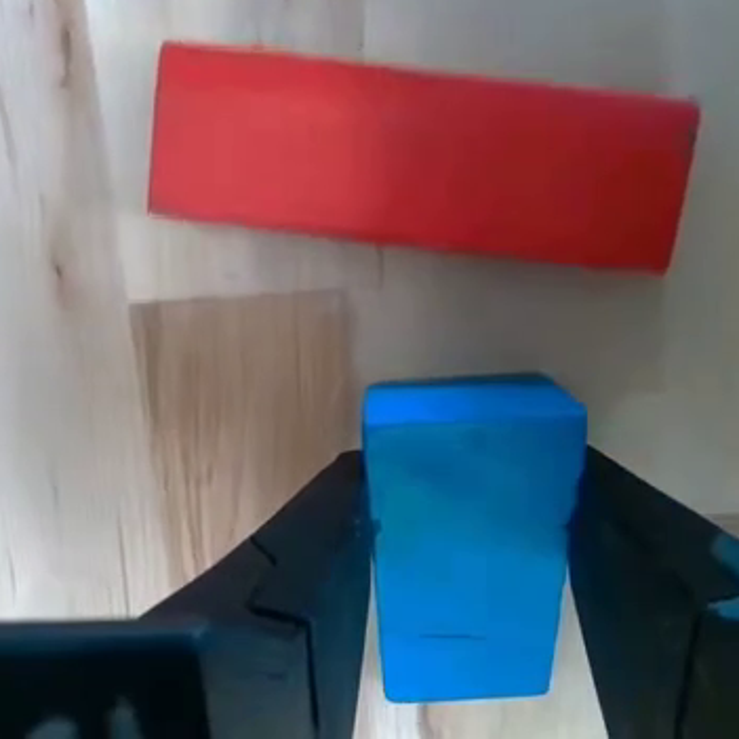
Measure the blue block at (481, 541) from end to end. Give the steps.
Actual span ~ 5.2 cm
Endpoints: (472, 380), (490, 698)
Span in pixels = sqrt((490 - 472)**2 + (698 - 380)**2) = 319 px
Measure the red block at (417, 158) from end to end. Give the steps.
Actual span ~ 7.3 cm
Endpoints: (154, 128), (683, 189)
Span in pixels = sqrt((683 - 154)**2 + (189 - 128)**2) = 533 px
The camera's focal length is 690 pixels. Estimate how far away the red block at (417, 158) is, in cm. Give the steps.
Distance = focal length * actual span / span in pixels = 690 * 7.3 / 533 = 9.5 cm
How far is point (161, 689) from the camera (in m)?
0.037
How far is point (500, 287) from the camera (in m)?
0.115
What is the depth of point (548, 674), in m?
0.110
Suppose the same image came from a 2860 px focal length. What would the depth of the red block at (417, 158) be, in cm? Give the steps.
Distance = focal length * actual span / span in pixels = 2860 * 7.3 / 533 = 39.2 cm
